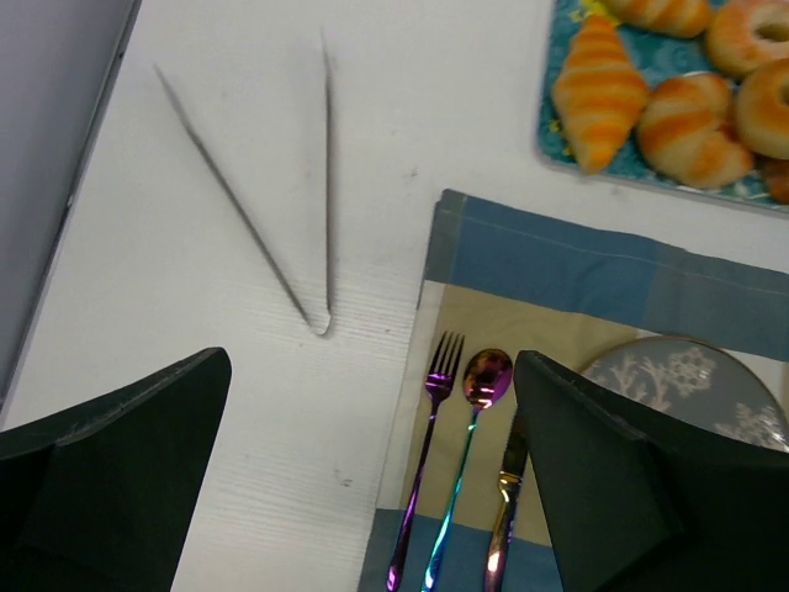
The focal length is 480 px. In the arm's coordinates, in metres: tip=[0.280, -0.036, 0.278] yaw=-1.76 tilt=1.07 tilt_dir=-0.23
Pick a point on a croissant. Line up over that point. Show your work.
Croissant: at (598, 93)
Where the gripper would land: (359, 381)
Gap right in the picture ≈ 0.196 m
Gap up in the picture ≈ 0.241 m
Picture right, in the arm's axes = (cos(yaw), sin(yaw)) = (cos(-1.76), sin(-1.76)) = (-0.188, -0.982)
Picture up, in the arm's axes = (-sin(yaw), cos(yaw)) = (0.982, -0.188)
Move = gap right × picture right + gap up × picture up = 0.196 × (-0.188, -0.982) + 0.241 × (0.982, -0.188) = (0.200, -0.238) m
Goal = tip + move = (0.280, -0.036) + (0.200, -0.238) = (0.480, -0.274) m
Length of the move = √(0.200² + (-0.238)²) = 0.311 m
Already lined up (within 0.02 m)? 0.311 ≥ 0.02, so no
